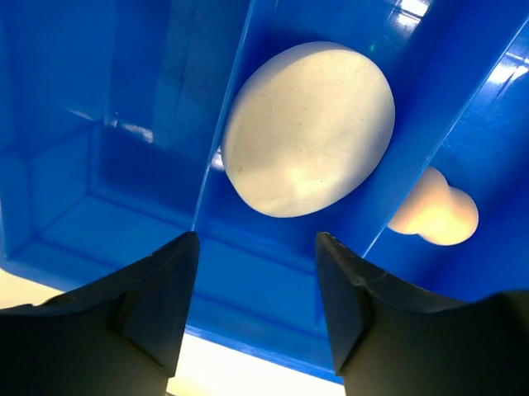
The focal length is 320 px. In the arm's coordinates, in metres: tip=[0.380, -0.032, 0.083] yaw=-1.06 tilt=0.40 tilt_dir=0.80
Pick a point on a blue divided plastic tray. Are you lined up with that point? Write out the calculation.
Blue divided plastic tray: pixel (118, 88)
Going straight down, the gripper lands at: (260, 216)
Gap right in the image ≈ -0.087 m
Gap up in the image ≈ 0.056 m
Image right, in the arm's axes = (cos(yaw), sin(yaw)) = (cos(-1.06), sin(-1.06)) = (0.489, -0.872)
Image up, in the arm's axes = (-sin(yaw), cos(yaw)) = (0.872, 0.489)
Move = gap right · image right + gap up · image up = -0.087 · (0.489, -0.872) + 0.056 · (0.872, 0.489) = (0.006, 0.103) m
Goal = tip + move = (0.380, -0.032) + (0.006, 0.103) = (0.386, 0.071) m
Distance to move = √(0.006² + 0.103²) = 0.103 m
Lined up (within 0.02 m)? 0.103 ≥ 0.02, so no
